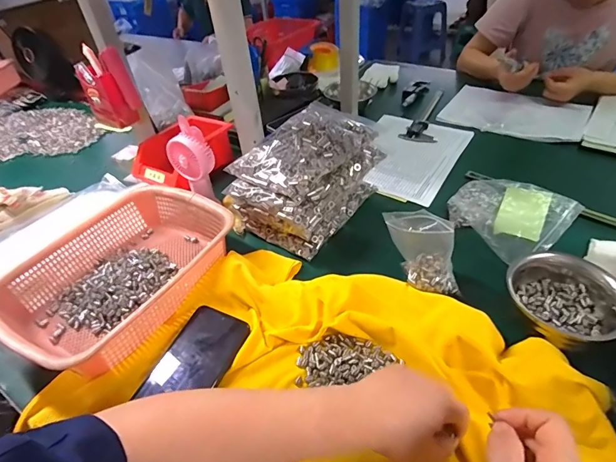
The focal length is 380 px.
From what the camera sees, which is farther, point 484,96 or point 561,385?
point 484,96

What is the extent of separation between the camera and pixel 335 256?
68.0 centimetres

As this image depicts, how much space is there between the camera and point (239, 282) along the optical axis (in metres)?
0.51

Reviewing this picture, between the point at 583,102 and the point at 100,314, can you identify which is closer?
the point at 100,314

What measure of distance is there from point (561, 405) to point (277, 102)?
0.89m

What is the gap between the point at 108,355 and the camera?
429 millimetres

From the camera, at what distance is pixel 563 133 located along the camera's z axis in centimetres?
79.5

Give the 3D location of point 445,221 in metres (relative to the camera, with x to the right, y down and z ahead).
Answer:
(0.166, -0.011, 0.455)

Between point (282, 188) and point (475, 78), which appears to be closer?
point (282, 188)

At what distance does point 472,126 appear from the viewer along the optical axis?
84.0 centimetres

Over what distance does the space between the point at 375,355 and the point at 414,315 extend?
0.08 metres

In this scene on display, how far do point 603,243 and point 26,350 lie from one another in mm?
754

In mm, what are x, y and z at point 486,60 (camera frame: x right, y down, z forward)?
(508, -485, 1072)

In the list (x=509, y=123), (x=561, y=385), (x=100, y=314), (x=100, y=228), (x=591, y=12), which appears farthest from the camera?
(x=591, y=12)

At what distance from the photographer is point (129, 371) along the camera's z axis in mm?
442

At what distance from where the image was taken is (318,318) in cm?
47.3

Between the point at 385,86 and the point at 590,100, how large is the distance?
488 mm

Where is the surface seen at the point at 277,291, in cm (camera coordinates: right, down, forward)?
(-4.0, 7.9, 49.5)

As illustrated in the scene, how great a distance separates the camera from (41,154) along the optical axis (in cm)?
93.6

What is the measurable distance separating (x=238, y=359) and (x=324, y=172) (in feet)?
0.90

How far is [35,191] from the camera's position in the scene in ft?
2.36

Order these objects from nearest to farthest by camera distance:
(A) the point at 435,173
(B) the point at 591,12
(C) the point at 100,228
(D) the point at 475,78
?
(C) the point at 100,228 → (A) the point at 435,173 → (B) the point at 591,12 → (D) the point at 475,78

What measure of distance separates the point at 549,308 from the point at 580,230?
209mm
